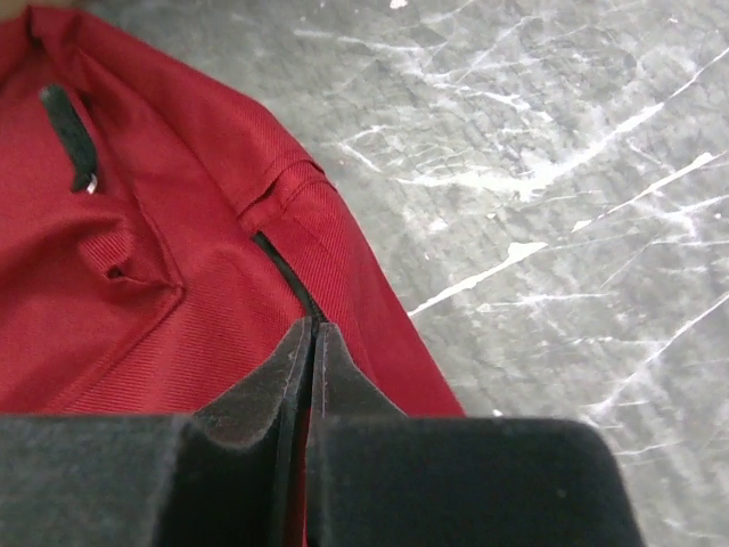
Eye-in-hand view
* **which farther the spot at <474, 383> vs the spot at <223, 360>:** the spot at <474, 383>
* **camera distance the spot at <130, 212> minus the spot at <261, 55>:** -13.9 centimeters
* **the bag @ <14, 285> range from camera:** 16.4 centimeters
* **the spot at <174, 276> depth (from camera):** 17.5 centimeters
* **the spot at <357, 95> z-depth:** 30.6 centimeters
